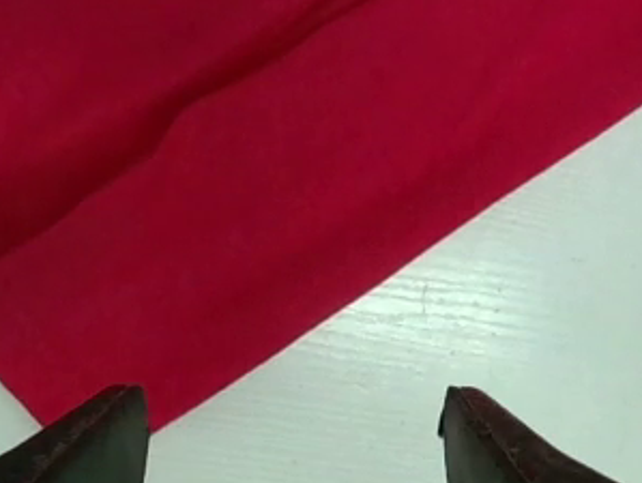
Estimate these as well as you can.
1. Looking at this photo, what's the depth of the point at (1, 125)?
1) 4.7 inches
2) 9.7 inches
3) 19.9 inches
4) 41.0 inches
2
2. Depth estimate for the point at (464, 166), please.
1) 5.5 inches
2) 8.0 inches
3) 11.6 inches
3
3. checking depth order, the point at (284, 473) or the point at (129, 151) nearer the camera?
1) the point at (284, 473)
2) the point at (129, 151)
2
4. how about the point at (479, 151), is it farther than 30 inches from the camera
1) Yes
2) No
2
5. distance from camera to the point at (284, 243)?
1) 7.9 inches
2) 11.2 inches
2
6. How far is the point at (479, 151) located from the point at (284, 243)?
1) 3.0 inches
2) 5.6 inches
1
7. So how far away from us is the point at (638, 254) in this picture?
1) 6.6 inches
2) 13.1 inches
2
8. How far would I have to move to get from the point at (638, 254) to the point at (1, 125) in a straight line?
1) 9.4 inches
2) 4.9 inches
1
